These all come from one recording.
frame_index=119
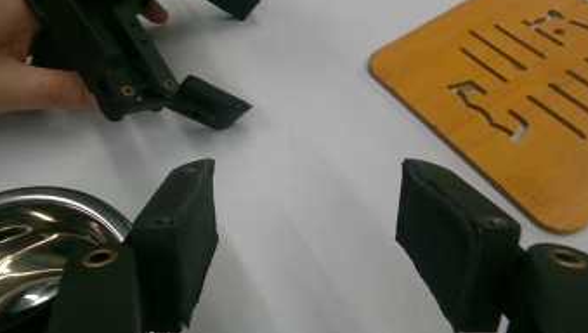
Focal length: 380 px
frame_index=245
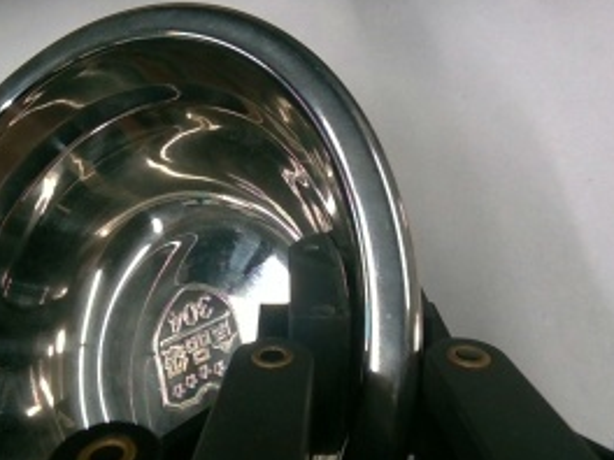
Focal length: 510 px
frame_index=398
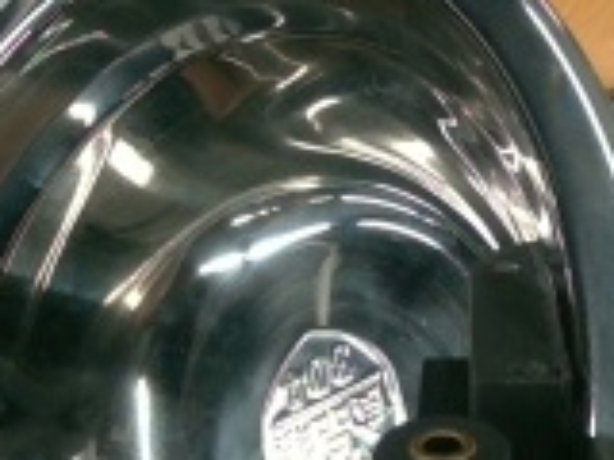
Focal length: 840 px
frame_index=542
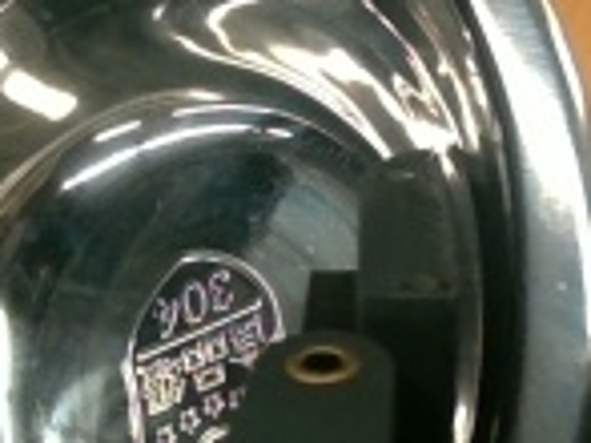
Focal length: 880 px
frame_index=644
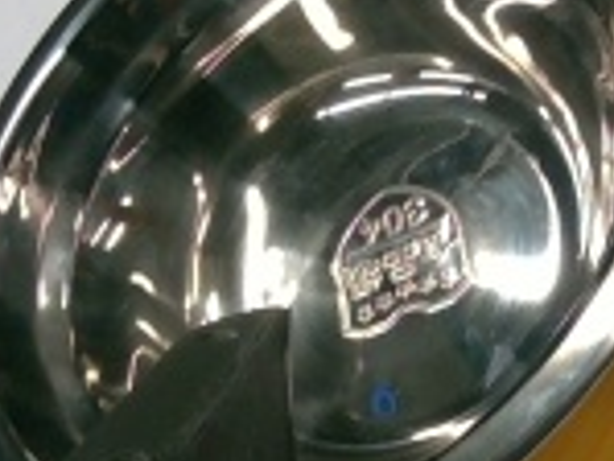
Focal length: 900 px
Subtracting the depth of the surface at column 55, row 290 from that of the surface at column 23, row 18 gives 12.5cm.
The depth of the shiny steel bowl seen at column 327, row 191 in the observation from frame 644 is 19.3cm.
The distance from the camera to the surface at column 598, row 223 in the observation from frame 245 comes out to 10.6cm.
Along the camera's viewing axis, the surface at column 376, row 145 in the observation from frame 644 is 19.0cm out.
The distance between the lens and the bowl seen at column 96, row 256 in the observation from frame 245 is 15.0cm.
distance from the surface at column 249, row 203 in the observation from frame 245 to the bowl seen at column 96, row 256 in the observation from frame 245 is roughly 5.7cm
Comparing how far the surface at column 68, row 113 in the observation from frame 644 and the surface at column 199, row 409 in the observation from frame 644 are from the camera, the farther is the surface at column 68, row 113 in the observation from frame 644.
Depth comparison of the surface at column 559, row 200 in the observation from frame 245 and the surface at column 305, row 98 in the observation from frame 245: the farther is the surface at column 559, row 200 in the observation from frame 245.
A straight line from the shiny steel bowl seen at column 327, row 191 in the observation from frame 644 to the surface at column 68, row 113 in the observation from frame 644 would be 5.3cm long.
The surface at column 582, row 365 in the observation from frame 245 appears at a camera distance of 10.1cm.
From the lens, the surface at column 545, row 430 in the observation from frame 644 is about 10.2cm away.
